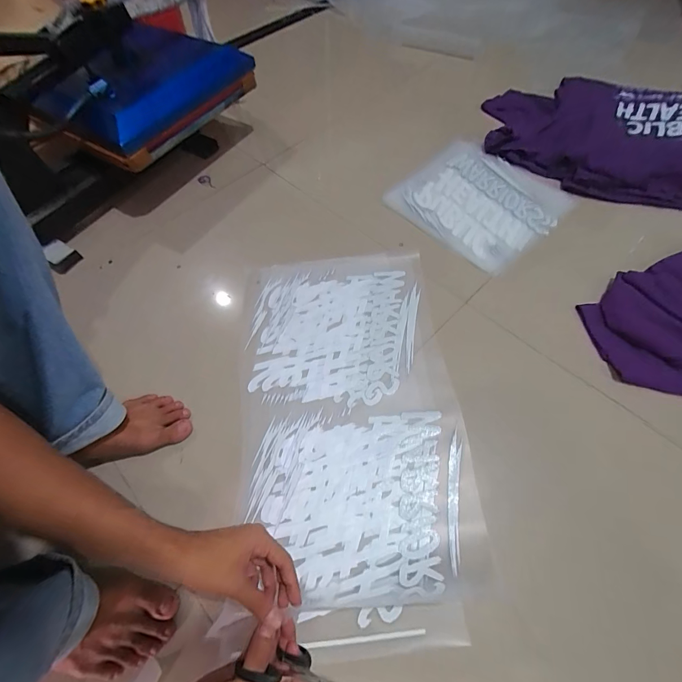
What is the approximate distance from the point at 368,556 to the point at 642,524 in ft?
1.24

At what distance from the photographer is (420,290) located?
66.3cm

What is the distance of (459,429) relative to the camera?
52.8cm

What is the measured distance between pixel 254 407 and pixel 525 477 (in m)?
0.42

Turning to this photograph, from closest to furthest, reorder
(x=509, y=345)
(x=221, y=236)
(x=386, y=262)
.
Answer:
1. (x=509, y=345)
2. (x=386, y=262)
3. (x=221, y=236)

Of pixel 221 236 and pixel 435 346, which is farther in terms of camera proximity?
pixel 221 236

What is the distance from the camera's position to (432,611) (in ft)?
1.38

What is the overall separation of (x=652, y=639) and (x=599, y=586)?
64 mm

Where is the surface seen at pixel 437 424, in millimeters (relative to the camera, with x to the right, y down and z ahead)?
(146, 127, 538)

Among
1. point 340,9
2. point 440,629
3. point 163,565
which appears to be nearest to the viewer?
point 163,565

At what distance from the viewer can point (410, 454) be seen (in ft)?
1.71

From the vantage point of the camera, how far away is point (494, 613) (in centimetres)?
44.3

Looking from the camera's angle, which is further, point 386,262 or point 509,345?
point 386,262

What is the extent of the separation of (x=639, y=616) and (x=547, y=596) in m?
0.11

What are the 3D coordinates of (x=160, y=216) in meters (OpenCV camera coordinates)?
(-0.411, -0.283, 0.791)

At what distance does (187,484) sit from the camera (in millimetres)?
517

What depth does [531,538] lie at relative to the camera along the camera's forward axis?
485mm

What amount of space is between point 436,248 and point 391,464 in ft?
1.44

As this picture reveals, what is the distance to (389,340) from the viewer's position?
61.3cm

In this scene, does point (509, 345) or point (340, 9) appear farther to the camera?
point (340, 9)

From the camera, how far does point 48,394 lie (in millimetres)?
404

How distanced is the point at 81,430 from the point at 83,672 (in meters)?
0.27

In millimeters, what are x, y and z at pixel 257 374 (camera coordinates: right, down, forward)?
(-139, 56, 588)
